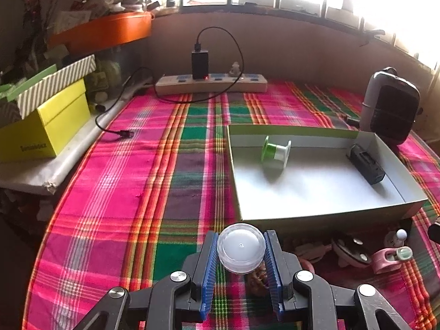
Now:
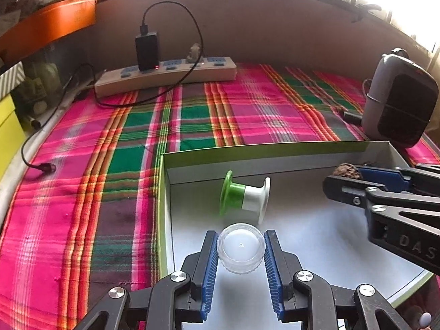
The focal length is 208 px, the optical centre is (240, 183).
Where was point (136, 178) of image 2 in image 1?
[203, 143]
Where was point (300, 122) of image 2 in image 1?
[313, 122]
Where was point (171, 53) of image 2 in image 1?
[215, 68]
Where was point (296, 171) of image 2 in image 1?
[308, 147]
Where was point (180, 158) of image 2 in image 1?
[238, 129]
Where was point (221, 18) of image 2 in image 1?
[254, 42]
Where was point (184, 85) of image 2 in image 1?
[228, 93]
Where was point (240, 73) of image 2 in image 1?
[270, 87]
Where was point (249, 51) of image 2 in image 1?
[276, 71]
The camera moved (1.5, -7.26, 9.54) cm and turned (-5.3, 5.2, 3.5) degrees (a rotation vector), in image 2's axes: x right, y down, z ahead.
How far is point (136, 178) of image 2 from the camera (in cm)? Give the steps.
Same point in image 1: (203, 143)
Lens distortion: too large to triangulate
Estimated depth: about 17.3 cm
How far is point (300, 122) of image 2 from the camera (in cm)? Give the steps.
Same point in image 1: (313, 122)
Lens distortion: too large to triangulate
Estimated depth: about 26.0 cm
